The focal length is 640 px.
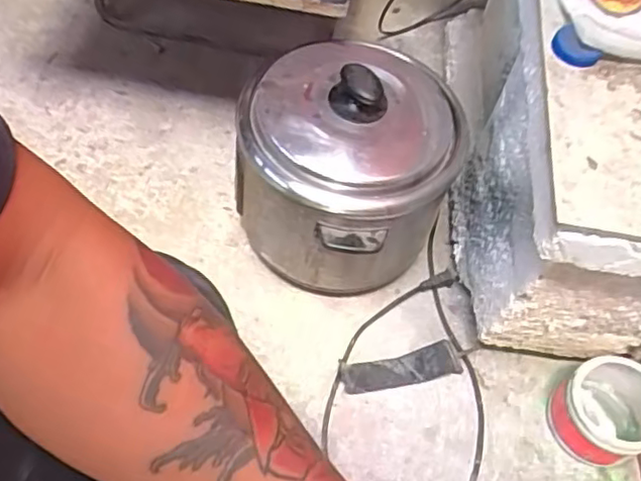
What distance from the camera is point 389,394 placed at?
29.74 inches

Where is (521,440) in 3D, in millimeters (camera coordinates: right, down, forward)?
(230, 229, 744)

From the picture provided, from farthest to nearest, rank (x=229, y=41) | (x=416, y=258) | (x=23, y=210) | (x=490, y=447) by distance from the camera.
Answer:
(x=229, y=41)
(x=416, y=258)
(x=490, y=447)
(x=23, y=210)

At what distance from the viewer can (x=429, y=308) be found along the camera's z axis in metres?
0.822

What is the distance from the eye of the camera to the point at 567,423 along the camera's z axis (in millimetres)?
718

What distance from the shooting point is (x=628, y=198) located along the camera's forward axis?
20.32 inches

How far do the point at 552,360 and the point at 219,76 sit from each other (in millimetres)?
673

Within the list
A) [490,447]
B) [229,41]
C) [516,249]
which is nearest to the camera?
[516,249]

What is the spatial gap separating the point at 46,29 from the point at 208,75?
0.861 feet

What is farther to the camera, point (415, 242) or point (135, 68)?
point (135, 68)

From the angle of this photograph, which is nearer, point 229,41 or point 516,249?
point 516,249

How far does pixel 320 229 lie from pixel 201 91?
1.504ft

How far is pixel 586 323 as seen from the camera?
26.72 inches

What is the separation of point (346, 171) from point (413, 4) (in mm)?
621

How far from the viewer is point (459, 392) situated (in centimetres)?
76.3

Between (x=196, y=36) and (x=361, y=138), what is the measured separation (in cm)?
50.0

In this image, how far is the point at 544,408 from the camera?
0.767m

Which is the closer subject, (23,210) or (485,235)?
(23,210)

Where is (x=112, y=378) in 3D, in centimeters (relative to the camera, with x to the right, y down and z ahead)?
(-8.0, 5.3, 24.5)

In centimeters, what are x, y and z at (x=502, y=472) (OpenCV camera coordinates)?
(20.2, 25.8, 72.1)

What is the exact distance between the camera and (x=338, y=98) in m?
0.684

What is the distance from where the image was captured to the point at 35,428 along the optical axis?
0.263 m

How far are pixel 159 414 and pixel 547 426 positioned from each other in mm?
622
